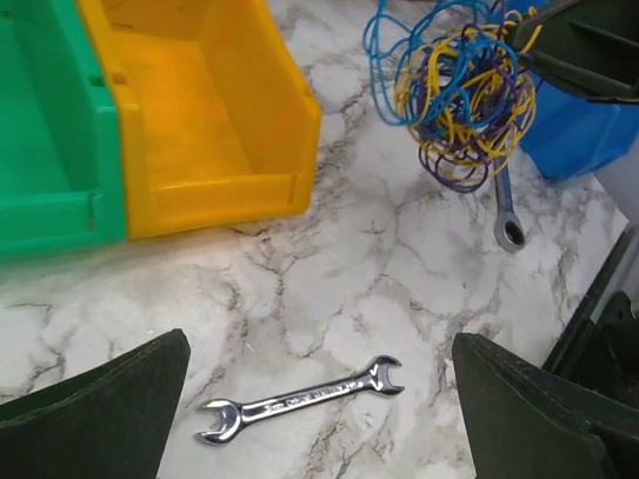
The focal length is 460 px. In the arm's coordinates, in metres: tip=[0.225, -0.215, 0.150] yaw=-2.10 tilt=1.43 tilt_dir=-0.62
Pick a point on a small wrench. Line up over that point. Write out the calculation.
Small wrench: pixel (301, 399)
Where the gripper would land: (207, 429)
Gap right in the picture ≈ 0.054 m
Gap up in the picture ≈ 0.024 m
Picture right, in the arm's axes = (cos(yaw), sin(yaw)) = (cos(-2.10), sin(-2.10)) = (-0.505, -0.863)
Picture up, in the arm's axes = (-sin(yaw), cos(yaw)) = (0.863, -0.505)
Move = gap right × picture right + gap up × picture up = 0.054 × (-0.505, -0.863) + 0.024 × (0.863, -0.505) = (-0.007, -0.059) m
Target = tip + move = (0.225, -0.215) + (-0.007, -0.059) = (0.218, -0.274) m
Distance to move = √((-0.007)² + (-0.059)²) = 0.059 m
Lined up before the move (within 0.02 m)? 0.059 ≥ 0.02, so no
